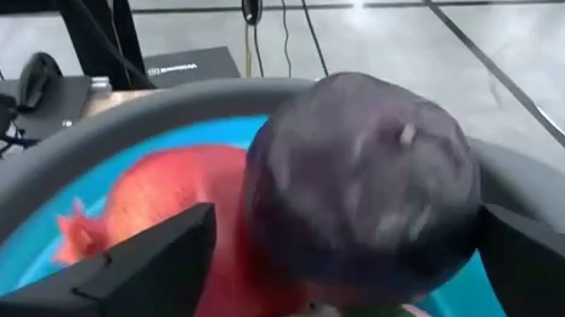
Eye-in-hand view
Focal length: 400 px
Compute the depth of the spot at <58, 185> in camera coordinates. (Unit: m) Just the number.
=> 0.149
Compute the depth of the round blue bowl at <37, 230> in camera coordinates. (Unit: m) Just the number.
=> 0.141
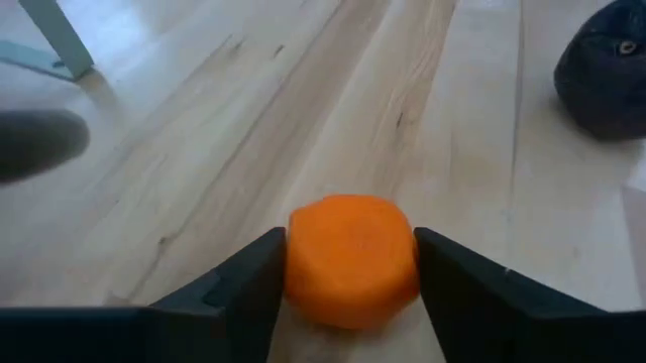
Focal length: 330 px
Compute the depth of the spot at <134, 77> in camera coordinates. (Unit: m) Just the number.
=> 0.184
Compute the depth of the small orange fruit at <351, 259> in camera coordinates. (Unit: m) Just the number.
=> 0.087
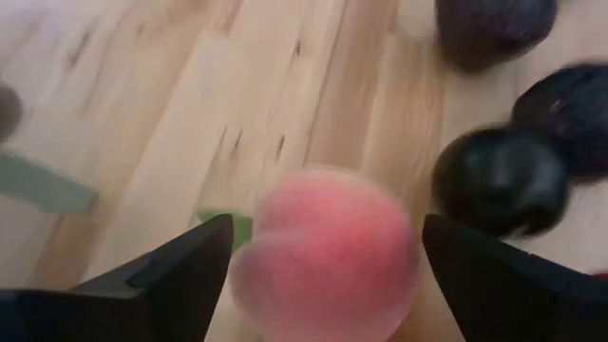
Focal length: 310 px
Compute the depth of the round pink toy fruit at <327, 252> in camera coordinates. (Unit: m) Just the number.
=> 0.098
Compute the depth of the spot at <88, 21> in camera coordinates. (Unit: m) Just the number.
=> 0.227
